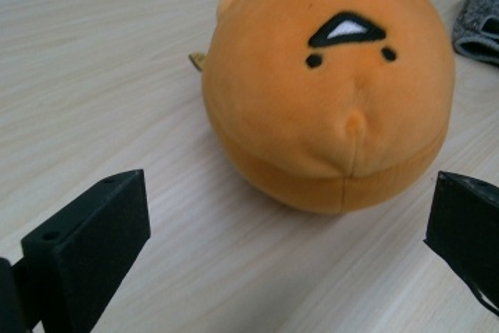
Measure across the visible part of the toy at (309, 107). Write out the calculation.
True size ≈ 11.1 cm
Endpoints: (207, 107), (451, 107)
Size in pixels = 451 - 207 = 244 px
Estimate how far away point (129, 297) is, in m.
0.14
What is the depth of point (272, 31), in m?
0.12
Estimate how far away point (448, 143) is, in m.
0.22
